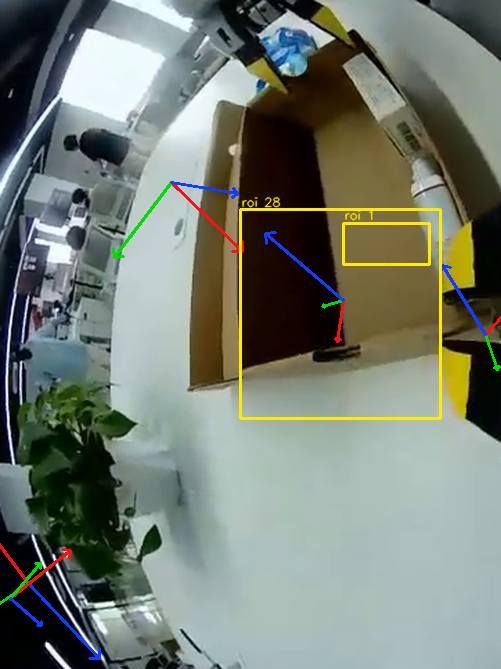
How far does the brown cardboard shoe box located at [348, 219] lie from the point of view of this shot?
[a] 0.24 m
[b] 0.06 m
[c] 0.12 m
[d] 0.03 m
[a]
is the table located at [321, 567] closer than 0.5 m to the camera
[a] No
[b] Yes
[b]
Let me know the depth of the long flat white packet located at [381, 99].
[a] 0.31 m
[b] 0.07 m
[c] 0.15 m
[c]
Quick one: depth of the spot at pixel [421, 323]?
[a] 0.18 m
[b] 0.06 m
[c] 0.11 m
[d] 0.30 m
[a]
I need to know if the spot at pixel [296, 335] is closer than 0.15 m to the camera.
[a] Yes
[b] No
[b]
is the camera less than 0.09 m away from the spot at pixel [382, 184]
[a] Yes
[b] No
[b]
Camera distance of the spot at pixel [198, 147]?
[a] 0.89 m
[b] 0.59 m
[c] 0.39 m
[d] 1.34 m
[b]
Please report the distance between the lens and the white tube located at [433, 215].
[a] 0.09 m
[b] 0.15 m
[b]
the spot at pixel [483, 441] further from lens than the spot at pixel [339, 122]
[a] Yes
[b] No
[b]
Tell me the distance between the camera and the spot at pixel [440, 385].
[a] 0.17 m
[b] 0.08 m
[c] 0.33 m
[a]
